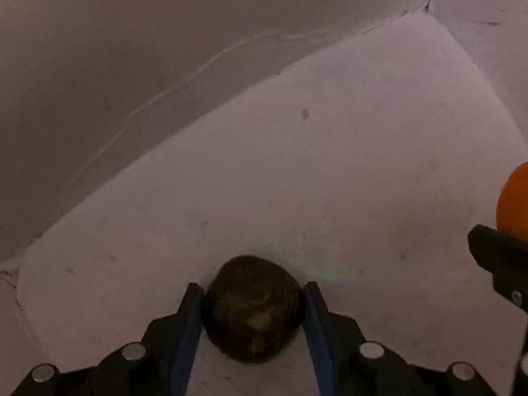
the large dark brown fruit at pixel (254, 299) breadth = 0.035 m
